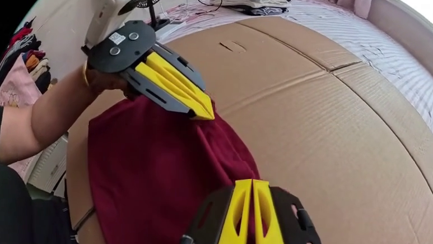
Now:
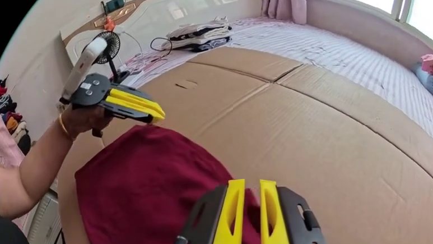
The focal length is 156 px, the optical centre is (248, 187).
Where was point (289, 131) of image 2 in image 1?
[338, 134]
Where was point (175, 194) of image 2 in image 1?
[200, 173]
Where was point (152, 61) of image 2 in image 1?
[197, 14]
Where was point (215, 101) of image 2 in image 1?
[262, 74]
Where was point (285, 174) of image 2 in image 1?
[324, 184]
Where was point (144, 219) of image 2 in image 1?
[158, 193]
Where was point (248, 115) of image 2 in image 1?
[297, 102]
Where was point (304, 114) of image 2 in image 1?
[356, 119]
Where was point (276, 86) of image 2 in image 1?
[332, 76]
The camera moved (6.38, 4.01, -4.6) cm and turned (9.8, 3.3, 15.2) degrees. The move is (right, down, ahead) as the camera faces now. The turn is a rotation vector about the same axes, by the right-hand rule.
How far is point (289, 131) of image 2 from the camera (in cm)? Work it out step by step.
Match in image 1: (338, 134)
Lens distortion: too large to triangulate
Depth ≈ 48.3 cm
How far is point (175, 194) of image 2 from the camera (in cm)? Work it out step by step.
Match in image 1: (200, 173)
Lens distortion: too large to triangulate
Depth ≈ 37.0 cm
